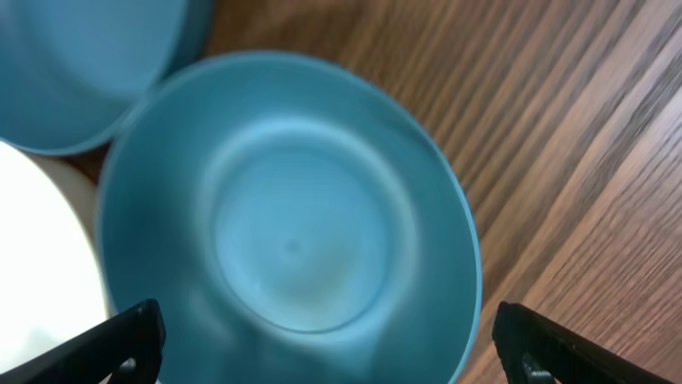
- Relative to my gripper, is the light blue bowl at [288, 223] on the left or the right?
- Hmm, left.
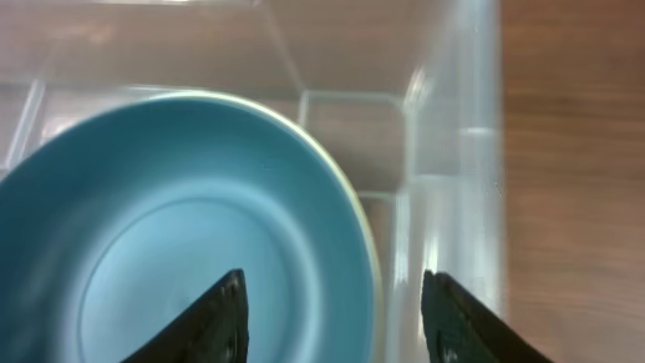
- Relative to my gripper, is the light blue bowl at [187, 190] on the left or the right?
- Hmm, left.
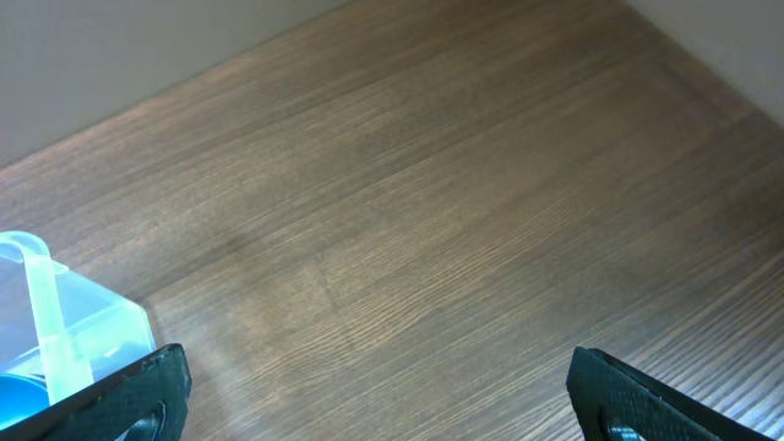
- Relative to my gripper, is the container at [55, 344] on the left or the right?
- Hmm, left.
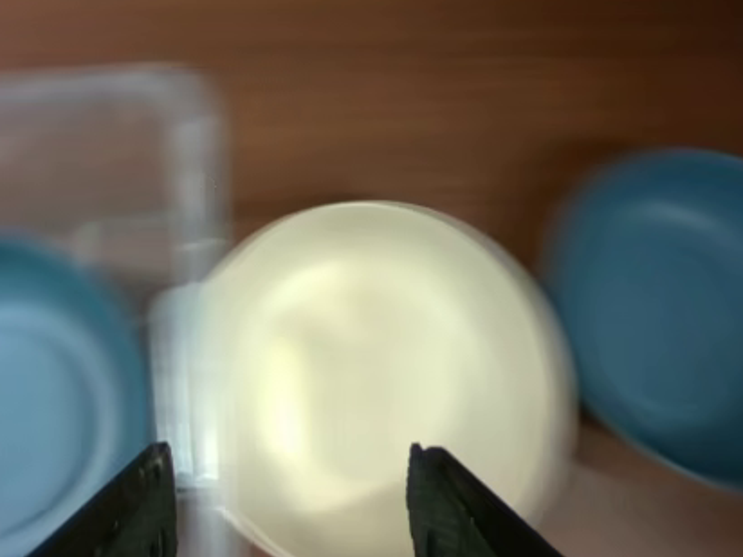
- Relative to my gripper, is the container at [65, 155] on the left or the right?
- Hmm, left.
